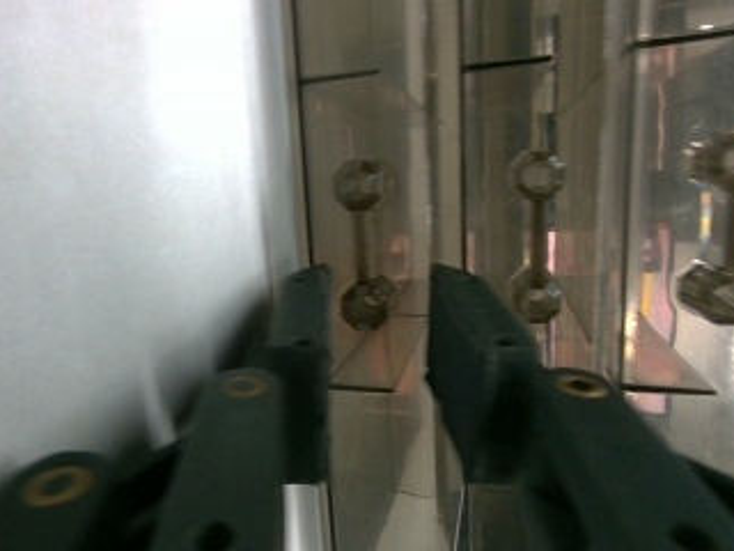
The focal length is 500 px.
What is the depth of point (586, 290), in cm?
10.7
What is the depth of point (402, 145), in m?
0.099
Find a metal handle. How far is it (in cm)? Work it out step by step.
Location: (730, 159)
Edge pixels: (718, 322), (732, 132)
Span in pixels = √((732 - 718)² + (322 - 132)²) = 191 px
Actual span ≈ 3.4 cm
Depth = focal length · actual span / span in pixels = 500 · 3.4 / 191 = 8.9 cm
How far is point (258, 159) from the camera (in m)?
0.102
